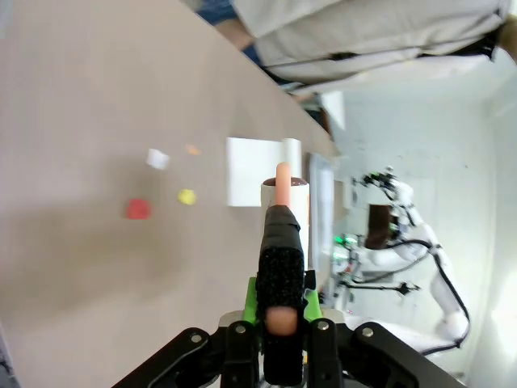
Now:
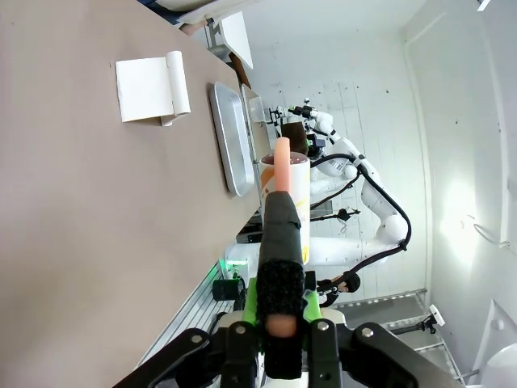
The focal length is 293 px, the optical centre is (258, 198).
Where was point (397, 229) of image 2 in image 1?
[456, 327]
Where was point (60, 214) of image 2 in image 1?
[155, 305]
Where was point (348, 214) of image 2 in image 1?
[408, 289]
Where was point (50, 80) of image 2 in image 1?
[163, 159]
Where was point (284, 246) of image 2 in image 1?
on the gripper
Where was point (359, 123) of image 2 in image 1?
[433, 195]
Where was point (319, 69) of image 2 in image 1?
[403, 134]
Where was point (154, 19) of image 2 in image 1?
[268, 85]
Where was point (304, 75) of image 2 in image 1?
[387, 138]
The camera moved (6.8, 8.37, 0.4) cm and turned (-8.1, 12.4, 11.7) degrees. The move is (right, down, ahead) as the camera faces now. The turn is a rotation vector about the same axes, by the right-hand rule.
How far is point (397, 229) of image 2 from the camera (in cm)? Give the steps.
Match in image 1: (456, 327)
Lens distortion: too large to triangulate
Depth ≈ 100.3 cm
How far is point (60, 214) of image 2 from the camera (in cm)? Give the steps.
Match in image 1: (155, 305)
Lens distortion: too large to triangulate
Depth ≈ 27.2 cm
